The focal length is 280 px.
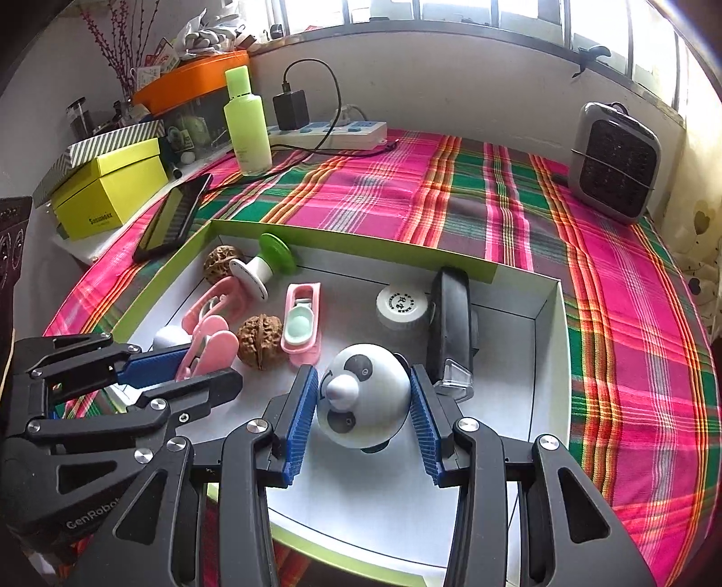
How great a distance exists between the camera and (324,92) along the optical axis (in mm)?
450

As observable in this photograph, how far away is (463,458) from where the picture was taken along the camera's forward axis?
6.8 centimetres

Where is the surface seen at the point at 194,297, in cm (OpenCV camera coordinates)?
(-12.3, -0.4, 18.3)

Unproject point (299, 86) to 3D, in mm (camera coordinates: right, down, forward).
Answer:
(-127, -463, 450)

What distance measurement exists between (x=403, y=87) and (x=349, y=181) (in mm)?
317

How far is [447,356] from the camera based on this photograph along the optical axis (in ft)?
0.357

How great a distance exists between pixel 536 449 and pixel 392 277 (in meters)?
0.122

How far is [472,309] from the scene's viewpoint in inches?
5.13

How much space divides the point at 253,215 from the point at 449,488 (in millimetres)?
266

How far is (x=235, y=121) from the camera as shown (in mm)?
267

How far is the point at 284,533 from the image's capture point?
7.1 centimetres

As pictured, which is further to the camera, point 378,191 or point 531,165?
point 531,165

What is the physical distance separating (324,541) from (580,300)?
212mm

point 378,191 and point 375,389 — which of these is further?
point 378,191

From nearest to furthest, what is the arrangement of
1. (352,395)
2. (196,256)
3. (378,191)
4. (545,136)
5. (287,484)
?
(287,484) < (352,395) < (196,256) < (378,191) < (545,136)

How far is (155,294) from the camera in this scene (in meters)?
0.154

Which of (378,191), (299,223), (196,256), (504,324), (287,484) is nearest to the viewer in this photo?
(287,484)

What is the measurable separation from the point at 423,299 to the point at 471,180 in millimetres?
206

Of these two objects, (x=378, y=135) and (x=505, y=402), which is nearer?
(x=505, y=402)

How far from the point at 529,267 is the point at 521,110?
1.281 feet

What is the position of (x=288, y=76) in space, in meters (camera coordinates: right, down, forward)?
(-0.153, -0.491, 0.437)

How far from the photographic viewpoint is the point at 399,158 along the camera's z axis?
0.315 meters

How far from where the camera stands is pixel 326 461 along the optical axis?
11.0 cm
